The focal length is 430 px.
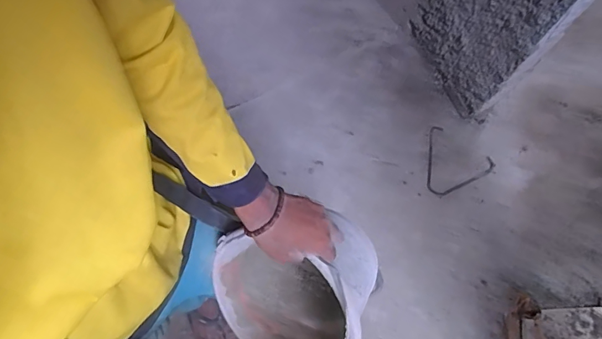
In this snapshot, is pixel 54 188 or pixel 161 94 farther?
pixel 161 94

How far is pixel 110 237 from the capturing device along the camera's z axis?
351mm

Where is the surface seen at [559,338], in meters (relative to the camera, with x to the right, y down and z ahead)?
(0.704, 0.461, 1.178)

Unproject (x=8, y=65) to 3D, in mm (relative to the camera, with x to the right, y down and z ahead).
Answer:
(-154, -54, 226)

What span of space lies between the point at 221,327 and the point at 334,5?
114.0 centimetres

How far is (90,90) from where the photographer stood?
0.27 meters

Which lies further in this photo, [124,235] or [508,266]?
[508,266]

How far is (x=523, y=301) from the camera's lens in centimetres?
120.4

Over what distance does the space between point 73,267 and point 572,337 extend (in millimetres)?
1306

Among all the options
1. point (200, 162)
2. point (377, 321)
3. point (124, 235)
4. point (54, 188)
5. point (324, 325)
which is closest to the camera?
point (54, 188)

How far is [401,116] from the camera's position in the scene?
141.2 centimetres

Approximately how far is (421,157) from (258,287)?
852mm

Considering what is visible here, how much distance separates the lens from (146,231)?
370 millimetres

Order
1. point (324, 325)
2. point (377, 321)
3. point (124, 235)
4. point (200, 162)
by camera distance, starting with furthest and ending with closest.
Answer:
1. point (377, 321)
2. point (324, 325)
3. point (200, 162)
4. point (124, 235)

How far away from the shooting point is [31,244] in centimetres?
30.9

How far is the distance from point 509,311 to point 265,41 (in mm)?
1153

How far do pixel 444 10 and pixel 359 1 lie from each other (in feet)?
1.17

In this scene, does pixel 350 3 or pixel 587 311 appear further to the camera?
pixel 350 3

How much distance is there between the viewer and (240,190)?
17.23 inches

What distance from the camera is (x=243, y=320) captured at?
2.152 ft

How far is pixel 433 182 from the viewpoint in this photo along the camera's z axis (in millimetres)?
1348

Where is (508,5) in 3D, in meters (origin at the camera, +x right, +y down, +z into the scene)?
(0.511, -0.402, 1.062)

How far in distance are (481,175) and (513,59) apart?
385mm
